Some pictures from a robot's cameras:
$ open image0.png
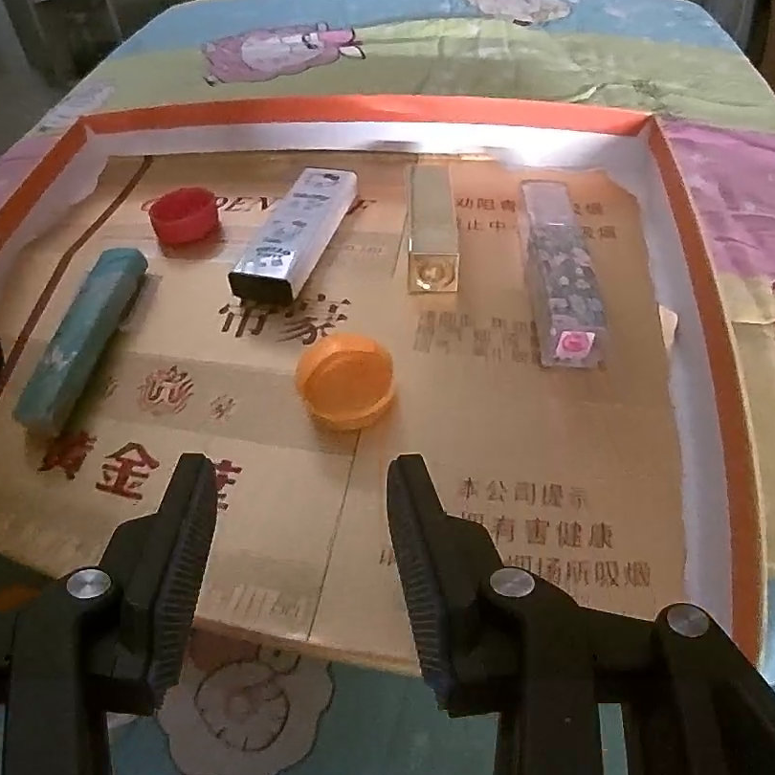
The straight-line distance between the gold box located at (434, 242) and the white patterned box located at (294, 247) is 5.1 centimeters.
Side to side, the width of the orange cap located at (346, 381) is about 3.0 centimeters.
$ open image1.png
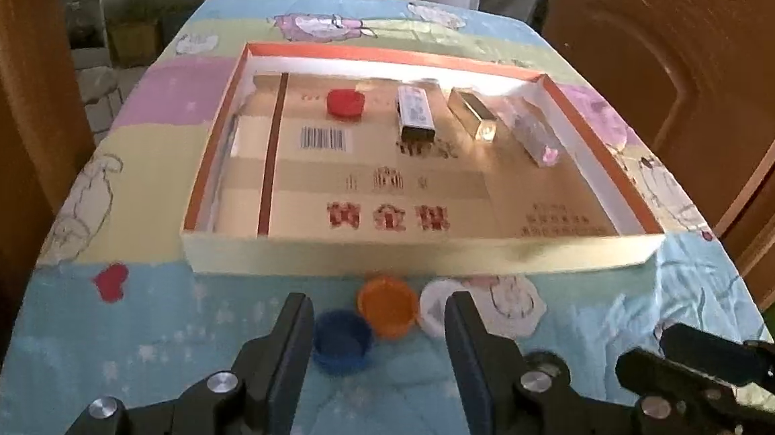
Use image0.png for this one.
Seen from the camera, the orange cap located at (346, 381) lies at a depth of 17.9 centimeters.
